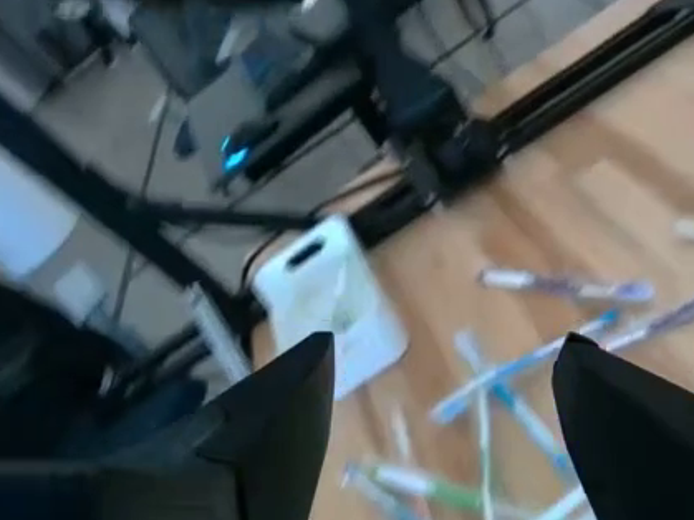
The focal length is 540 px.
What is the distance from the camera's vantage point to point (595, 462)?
0.276 feet

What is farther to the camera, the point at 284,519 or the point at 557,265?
the point at 557,265

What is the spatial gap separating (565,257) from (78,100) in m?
6.133

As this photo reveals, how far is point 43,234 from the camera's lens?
420.7 cm

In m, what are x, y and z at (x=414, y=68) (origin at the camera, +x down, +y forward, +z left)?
(-0.220, 0.615, -0.079)

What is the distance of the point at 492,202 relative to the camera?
647 millimetres

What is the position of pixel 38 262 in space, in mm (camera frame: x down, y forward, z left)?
(20, 4231, 2297)

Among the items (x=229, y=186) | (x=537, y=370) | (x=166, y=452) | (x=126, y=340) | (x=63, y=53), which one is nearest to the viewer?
(x=166, y=452)

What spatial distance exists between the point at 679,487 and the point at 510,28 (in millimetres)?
2436

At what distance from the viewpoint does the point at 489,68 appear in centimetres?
180.7

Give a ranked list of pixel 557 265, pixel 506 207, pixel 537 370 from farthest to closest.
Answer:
1. pixel 506 207
2. pixel 557 265
3. pixel 537 370

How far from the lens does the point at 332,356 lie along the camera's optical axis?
0.328 feet

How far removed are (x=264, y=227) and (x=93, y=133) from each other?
4.963 metres

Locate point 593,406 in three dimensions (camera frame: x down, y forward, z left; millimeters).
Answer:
(24, 84, -40)

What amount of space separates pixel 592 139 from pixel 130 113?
4777 millimetres

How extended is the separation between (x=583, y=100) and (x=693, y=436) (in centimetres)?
69.4

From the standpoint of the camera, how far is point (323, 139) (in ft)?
3.355

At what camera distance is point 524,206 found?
61.2 centimetres

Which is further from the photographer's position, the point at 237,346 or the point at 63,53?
the point at 63,53

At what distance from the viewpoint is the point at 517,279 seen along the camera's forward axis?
54.6cm

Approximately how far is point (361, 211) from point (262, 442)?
688 millimetres

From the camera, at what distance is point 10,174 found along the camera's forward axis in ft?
13.248

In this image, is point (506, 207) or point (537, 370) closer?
point (537, 370)
